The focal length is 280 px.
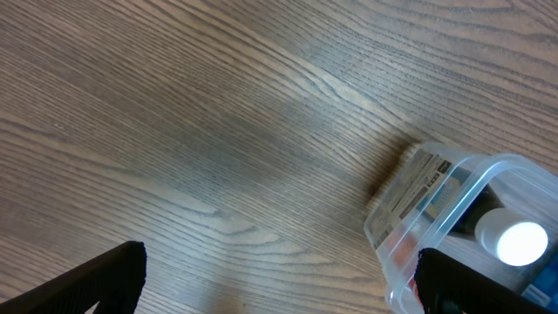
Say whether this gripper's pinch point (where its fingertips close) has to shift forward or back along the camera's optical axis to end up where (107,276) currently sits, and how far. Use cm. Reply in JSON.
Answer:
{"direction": "back", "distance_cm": 2.0}

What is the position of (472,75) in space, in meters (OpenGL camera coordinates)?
(0.173, 0.074, -0.252)

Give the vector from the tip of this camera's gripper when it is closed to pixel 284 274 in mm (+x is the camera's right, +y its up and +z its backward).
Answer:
(6, -90, -204)

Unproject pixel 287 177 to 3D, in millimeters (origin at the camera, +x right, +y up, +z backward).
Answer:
(7, -18, -271)

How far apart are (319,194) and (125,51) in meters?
0.213

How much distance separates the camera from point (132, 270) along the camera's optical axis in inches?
3.45

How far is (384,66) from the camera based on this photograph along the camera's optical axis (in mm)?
247

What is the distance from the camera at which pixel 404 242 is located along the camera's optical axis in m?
0.209

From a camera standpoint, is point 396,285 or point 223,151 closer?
point 396,285

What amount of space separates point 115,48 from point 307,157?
0.621ft

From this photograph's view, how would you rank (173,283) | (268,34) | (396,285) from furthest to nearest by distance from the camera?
(173,283) → (268,34) → (396,285)

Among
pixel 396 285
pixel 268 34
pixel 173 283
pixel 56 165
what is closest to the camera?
pixel 396 285

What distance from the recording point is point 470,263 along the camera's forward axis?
12.04 inches

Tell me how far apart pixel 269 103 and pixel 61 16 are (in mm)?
182

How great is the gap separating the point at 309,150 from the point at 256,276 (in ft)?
0.482

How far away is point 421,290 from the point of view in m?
0.092

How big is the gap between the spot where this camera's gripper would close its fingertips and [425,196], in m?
0.160

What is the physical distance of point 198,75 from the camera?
24.3 centimetres

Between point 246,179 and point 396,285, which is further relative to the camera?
point 246,179

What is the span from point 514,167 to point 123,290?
0.691 ft

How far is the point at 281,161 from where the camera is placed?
0.266 meters

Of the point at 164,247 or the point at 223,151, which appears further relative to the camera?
the point at 164,247

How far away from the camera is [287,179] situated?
0.889 feet

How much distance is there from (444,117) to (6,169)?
407mm

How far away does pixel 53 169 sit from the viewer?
26.0 cm

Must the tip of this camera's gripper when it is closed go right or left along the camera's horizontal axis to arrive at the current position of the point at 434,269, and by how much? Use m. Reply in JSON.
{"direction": "right", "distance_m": 0.047}

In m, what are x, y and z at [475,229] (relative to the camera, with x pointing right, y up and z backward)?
(0.126, -0.046, -0.180)
